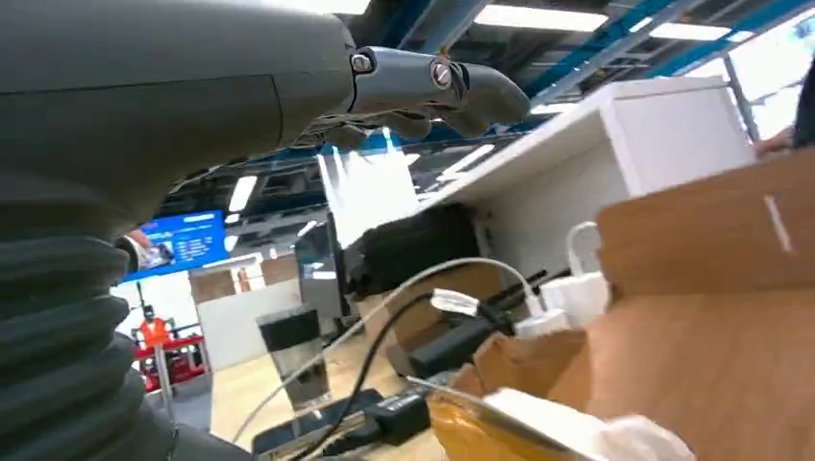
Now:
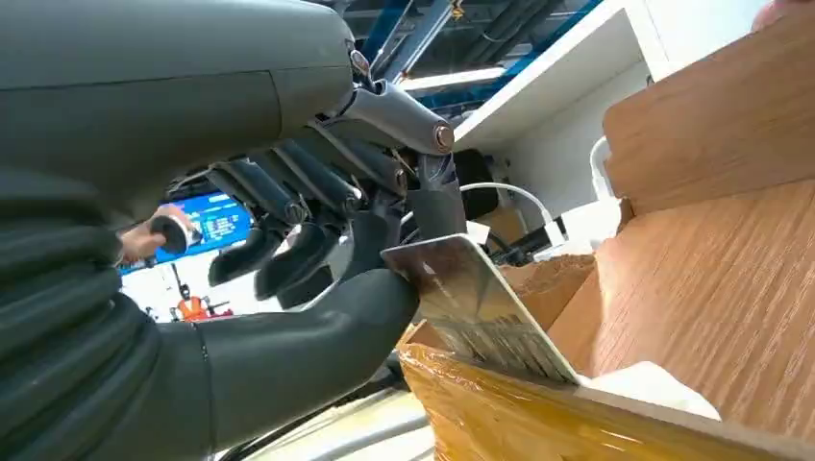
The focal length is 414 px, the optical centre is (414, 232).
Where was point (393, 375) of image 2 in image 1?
[381, 428]
